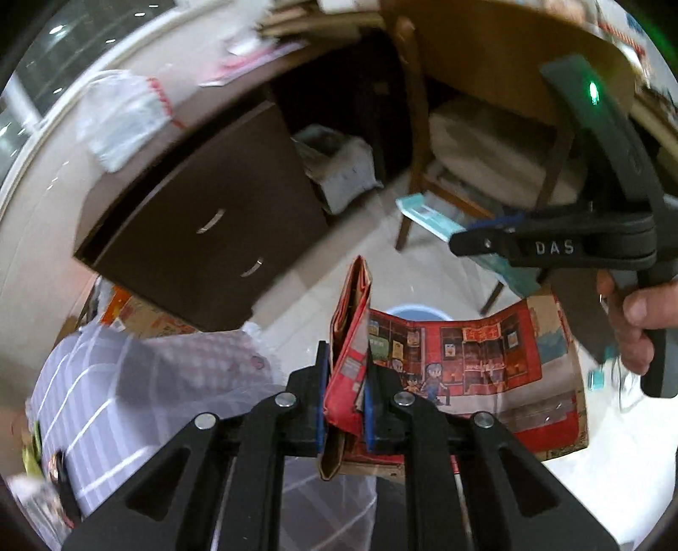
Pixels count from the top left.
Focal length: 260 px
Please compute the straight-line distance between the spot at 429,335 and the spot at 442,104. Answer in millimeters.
approx 741 mm
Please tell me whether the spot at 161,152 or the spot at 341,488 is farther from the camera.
Farther: the spot at 161,152
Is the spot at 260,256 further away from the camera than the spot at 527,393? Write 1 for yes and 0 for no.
1
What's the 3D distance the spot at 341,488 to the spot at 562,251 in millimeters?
Straight line: 180 mm.
